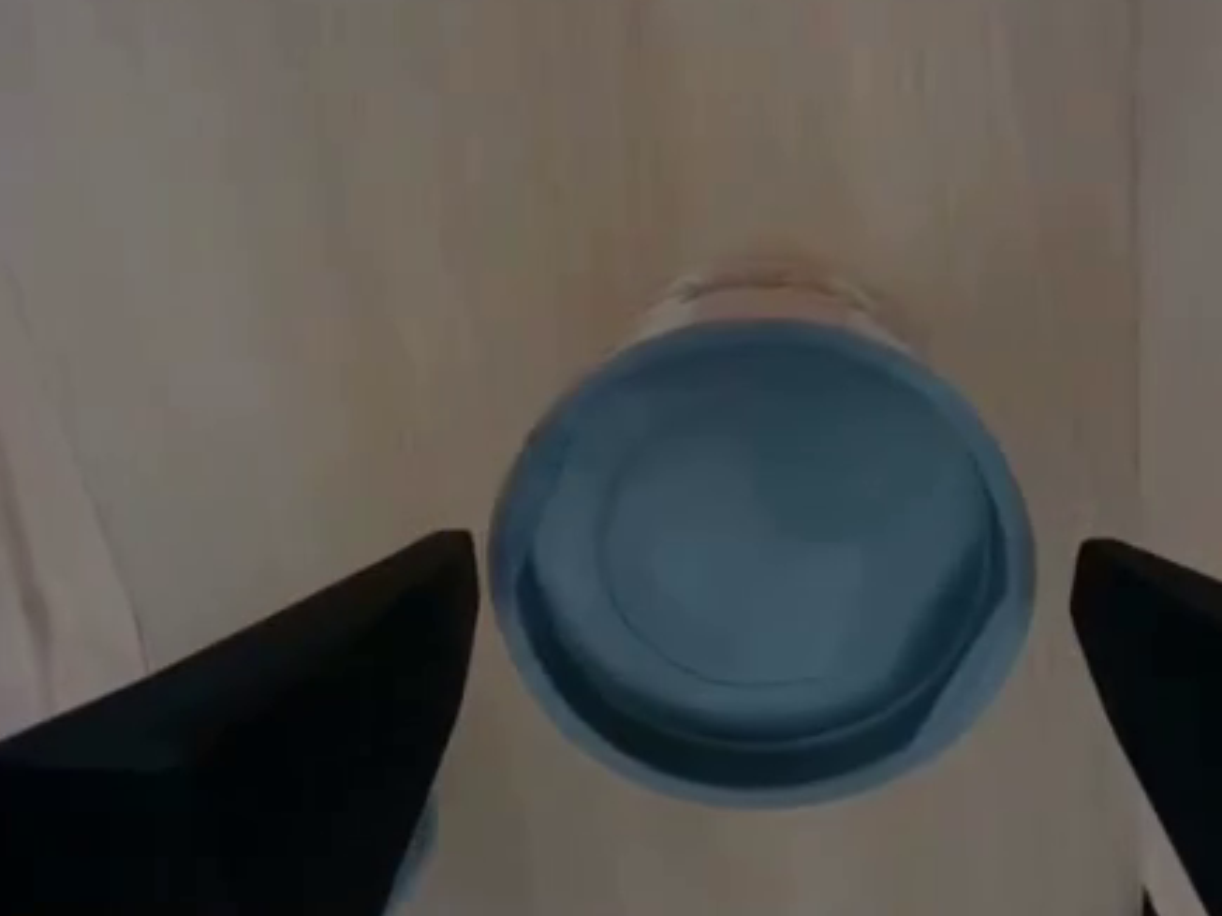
Check whether the width of the blue-topped can is under 2.7 cm. Write 1 for yes and 0 for no.
=> 0
Tell me the distance between the camera and the blue-topped can. No need to be exact.
=> In camera coordinates, the blue-topped can has a depth of 12 cm.
